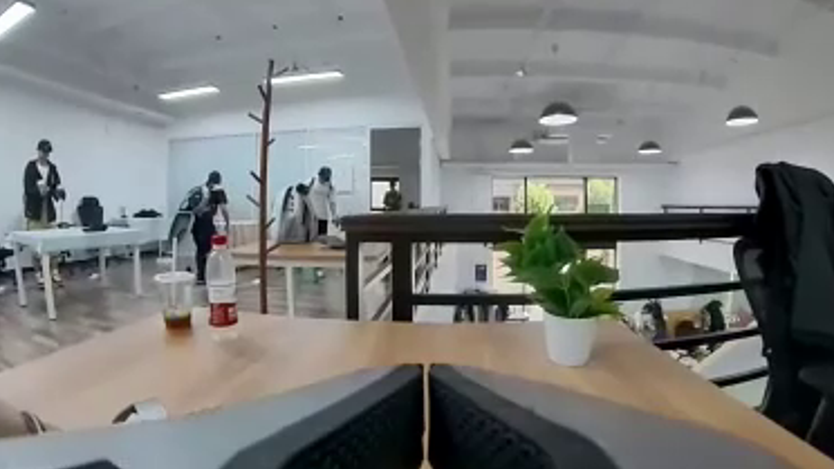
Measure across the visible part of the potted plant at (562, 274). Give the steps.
True size ≈ 24.1 cm
Endpoints: (535, 217), (593, 336)
Size in the image = √((593 - 535)² + (336 - 217)²) = 132 px
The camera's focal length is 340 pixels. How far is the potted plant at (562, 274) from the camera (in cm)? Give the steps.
Depth = focal length × true size / size in the image = 340 × 24.1 / 132 = 62.1 cm
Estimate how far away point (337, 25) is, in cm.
464.9
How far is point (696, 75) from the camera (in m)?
5.087
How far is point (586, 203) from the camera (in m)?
7.111
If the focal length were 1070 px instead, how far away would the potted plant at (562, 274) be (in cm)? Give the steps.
Depth = focal length × true size / size in the image = 1070 × 24.1 / 132 = 195.4 cm
